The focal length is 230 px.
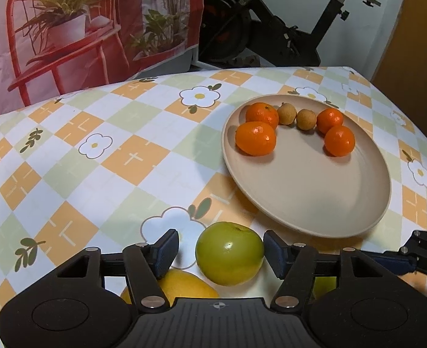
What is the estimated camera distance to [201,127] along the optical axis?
0.265 meters

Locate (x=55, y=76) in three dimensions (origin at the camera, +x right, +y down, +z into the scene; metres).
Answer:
(-0.509, -0.314, 0.552)

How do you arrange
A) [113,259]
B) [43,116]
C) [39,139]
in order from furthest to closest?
[43,116] > [39,139] > [113,259]

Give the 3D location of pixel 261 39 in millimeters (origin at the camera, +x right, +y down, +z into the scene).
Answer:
(244, -699, 1023)

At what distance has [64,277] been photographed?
69 millimetres

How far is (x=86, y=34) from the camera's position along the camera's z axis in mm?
563

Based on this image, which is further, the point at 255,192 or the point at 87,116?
the point at 87,116

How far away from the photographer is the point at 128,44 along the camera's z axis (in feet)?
2.453

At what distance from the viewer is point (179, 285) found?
108 mm

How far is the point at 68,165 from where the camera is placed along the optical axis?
22.1 cm

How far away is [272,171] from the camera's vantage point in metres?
0.224

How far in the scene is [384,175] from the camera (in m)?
0.203

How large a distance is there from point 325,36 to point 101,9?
1149mm

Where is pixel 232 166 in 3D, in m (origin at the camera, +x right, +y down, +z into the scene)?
(0.017, -0.007, 0.204)

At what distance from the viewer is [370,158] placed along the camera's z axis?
0.752ft

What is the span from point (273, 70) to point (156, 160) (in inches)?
11.27

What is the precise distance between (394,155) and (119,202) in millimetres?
367

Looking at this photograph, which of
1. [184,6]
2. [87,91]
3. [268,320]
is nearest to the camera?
[268,320]

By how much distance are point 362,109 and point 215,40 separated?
3.485 feet

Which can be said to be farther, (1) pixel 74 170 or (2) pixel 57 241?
(1) pixel 74 170

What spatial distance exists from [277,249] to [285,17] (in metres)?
1.394

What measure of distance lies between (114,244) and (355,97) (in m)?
0.444

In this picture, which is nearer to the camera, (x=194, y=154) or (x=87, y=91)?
(x=194, y=154)
